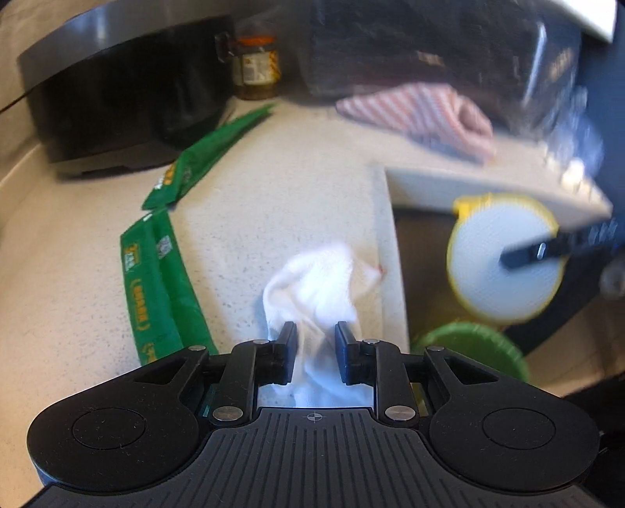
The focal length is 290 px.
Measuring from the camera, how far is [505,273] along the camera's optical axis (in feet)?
0.58

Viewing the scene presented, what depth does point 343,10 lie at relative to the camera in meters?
0.28

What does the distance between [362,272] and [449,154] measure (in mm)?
254

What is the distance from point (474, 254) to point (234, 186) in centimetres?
22.8

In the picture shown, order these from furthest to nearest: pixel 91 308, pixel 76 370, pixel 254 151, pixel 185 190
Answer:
pixel 254 151
pixel 185 190
pixel 91 308
pixel 76 370

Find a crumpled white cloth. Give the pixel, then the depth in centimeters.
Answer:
(316, 285), 16.7 centimeters

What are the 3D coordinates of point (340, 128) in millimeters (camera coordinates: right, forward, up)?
(40, 367, 177)

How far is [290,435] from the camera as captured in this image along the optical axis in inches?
2.14

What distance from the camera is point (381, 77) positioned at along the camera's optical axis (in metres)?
0.35

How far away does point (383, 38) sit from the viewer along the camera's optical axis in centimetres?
30.2

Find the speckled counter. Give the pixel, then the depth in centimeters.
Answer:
[273, 187], 27.8 centimeters

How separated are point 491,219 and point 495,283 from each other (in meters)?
0.05

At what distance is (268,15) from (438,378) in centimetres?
61.9

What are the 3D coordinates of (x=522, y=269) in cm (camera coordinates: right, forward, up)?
(15.4, 17.0, -0.8)

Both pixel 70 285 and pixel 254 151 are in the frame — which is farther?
pixel 254 151

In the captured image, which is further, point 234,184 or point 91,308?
point 234,184

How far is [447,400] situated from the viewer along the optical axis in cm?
6.3

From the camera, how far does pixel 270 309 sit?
0.16 meters

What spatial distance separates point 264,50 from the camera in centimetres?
38.3
